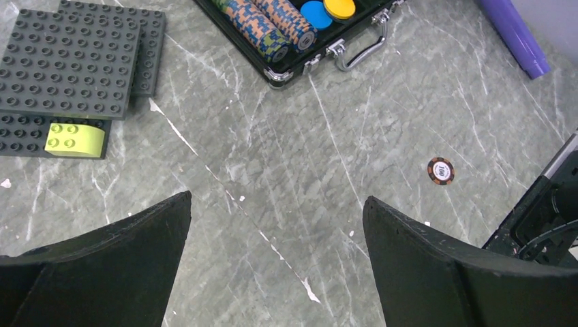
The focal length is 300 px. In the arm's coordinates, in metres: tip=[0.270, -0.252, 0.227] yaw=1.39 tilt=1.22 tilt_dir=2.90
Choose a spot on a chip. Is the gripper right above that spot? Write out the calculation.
Chip: at (440, 168)
Spot straight below the gripper: (253, 237)
Gap right in the picture ~ 0.256 m
Gap up in the picture ~ 0.099 m
Picture right, in the arm's axes = (cos(yaw), sin(yaw)) = (cos(1.39), sin(1.39)) = (0.180, 0.984)
Picture up, in the arm's axes = (-sin(yaw), cos(yaw)) = (-0.984, 0.180)
Move = gap right * picture right + gap up * picture up = 0.256 * (0.180, 0.984) + 0.099 * (-0.984, 0.180) = (-0.051, 0.270) m
Target = tip + move = (0.270, -0.252) + (-0.051, 0.270) = (0.219, 0.018) m
Distance to move = sqrt((-0.051)**2 + 0.270**2) = 0.275 m
Lined up (within 0.02 m)? 0.275 >= 0.02, so no
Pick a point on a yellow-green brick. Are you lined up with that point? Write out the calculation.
Yellow-green brick: at (75, 139)
Spot straight below the gripper: (253, 237)
Gap right in the picture ~ -0.200 m
Gap up in the picture ~ 0.096 m
Picture right, in the arm's axes = (cos(yaw), sin(yaw)) = (cos(1.39), sin(1.39)) = (0.180, 0.984)
Picture up, in the arm's axes = (-sin(yaw), cos(yaw)) = (-0.984, 0.180)
Move = gap right * picture right + gap up * picture up = -0.200 * (0.180, 0.984) + 0.096 * (-0.984, 0.180) = (-0.130, -0.180) m
Target = tip + move = (0.270, -0.252) + (-0.130, -0.180) = (0.140, -0.432) m
Distance to move = sqrt((-0.130)**2 + (-0.180)**2) = 0.222 m
Lined up (within 0.02 m)? 0.222 >= 0.02, so no
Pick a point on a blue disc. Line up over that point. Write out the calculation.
Blue disc: at (313, 13)
Spot straight below the gripper: (253, 237)
Gap right in the picture ~ 0.071 m
Gap up in the picture ~ 0.321 m
Picture right, in the arm's axes = (cos(yaw), sin(yaw)) = (cos(1.39), sin(1.39)) = (0.180, 0.984)
Picture up, in the arm's axes = (-sin(yaw), cos(yaw)) = (-0.984, 0.180)
Move = gap right * picture right + gap up * picture up = 0.071 * (0.180, 0.984) + 0.321 * (-0.984, 0.180) = (-0.303, 0.128) m
Target = tip + move = (0.270, -0.252) + (-0.303, 0.128) = (-0.033, -0.124) m
Distance to move = sqrt((-0.303)**2 + 0.128**2) = 0.329 m
Lined up already (within 0.02 m)? 0.329 >= 0.02, so no
